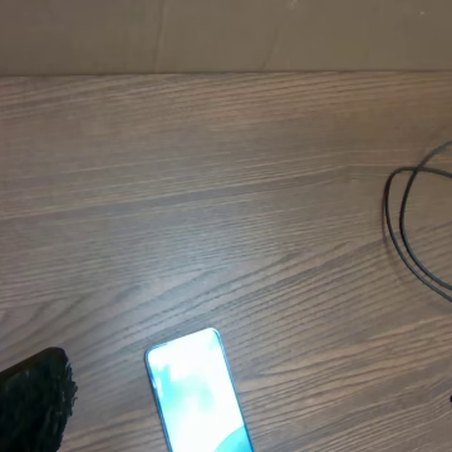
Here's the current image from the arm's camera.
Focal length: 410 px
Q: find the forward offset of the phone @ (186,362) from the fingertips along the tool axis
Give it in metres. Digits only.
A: 0.237
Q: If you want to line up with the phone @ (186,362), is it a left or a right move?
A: left
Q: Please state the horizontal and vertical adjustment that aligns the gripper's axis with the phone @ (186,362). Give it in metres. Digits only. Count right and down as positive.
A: [-0.086, 0.230]
